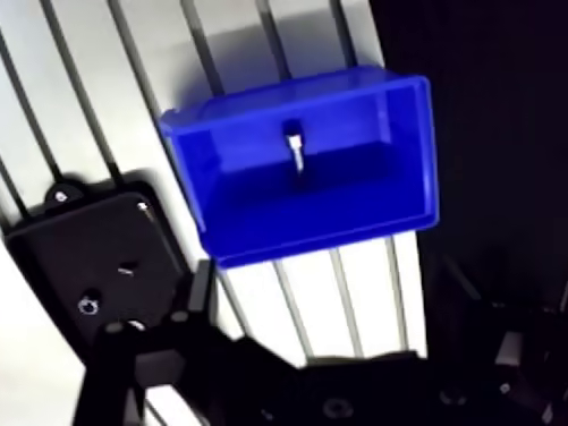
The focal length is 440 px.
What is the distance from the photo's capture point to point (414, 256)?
38.8cm

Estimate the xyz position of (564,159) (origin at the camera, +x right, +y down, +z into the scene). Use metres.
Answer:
(1.092, -0.208, 1.427)

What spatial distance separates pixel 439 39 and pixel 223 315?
3.715 ft

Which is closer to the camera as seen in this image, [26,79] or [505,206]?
[26,79]

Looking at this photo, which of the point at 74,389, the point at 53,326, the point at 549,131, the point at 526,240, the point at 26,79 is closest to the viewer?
the point at 26,79

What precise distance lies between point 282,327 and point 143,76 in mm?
261

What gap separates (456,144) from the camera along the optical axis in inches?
53.02

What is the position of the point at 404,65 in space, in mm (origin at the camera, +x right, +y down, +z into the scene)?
(362, -437, 1208)

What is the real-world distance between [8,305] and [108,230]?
0.499 feet

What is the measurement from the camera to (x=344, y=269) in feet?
1.266

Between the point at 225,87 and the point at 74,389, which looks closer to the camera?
the point at 225,87

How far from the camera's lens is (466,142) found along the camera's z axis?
4.420ft

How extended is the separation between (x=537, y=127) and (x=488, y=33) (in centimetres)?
40.6

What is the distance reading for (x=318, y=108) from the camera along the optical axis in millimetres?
316

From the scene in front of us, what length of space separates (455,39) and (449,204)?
0.565 m

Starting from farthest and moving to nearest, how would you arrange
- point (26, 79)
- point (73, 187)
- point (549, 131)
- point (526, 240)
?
1. point (526, 240)
2. point (549, 131)
3. point (73, 187)
4. point (26, 79)

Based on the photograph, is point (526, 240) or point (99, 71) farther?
point (526, 240)

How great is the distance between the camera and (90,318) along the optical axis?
38.8 centimetres

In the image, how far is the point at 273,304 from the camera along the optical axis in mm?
397

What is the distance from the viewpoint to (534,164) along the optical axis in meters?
1.421

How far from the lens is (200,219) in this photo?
0.315 metres

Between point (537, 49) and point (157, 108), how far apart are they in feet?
4.633

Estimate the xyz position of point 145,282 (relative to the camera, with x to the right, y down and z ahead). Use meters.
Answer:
(-0.123, 0.063, 0.373)
